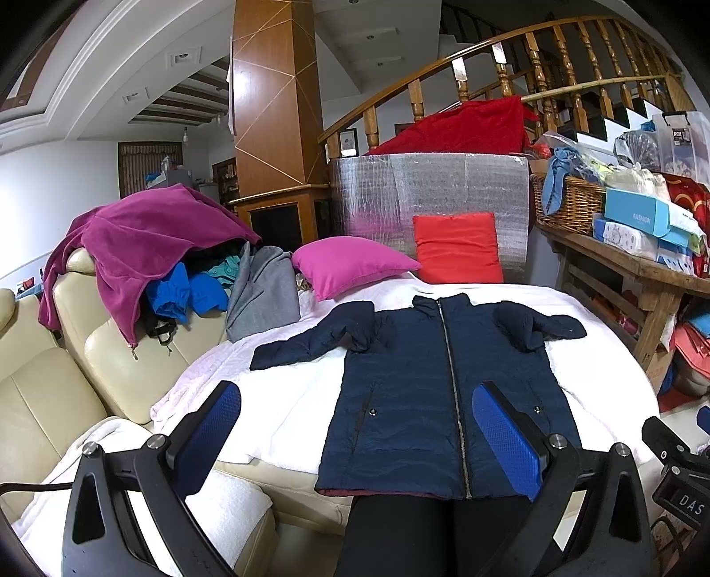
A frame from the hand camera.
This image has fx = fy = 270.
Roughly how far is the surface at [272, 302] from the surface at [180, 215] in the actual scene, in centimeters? approximately 44 centimeters
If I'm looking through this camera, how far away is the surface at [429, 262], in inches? approximately 46 inches
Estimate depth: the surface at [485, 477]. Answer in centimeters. approximately 30 centimeters
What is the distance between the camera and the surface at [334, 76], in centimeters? approximately 298 centimeters
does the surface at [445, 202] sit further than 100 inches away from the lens no
